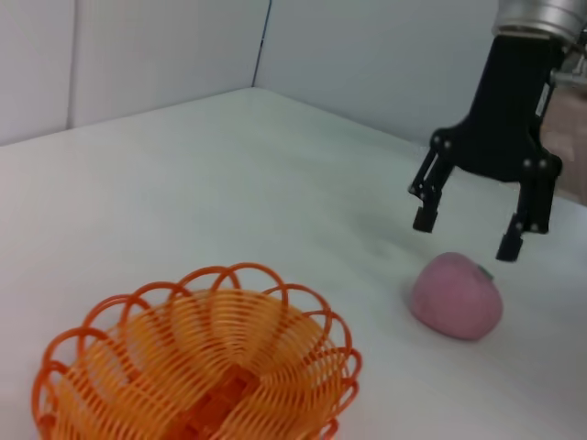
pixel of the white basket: no white basket in view
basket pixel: (x=197, y=370)
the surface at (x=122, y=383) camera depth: 273mm
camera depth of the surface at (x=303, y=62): 842mm
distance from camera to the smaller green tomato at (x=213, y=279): can't see any smaller green tomato
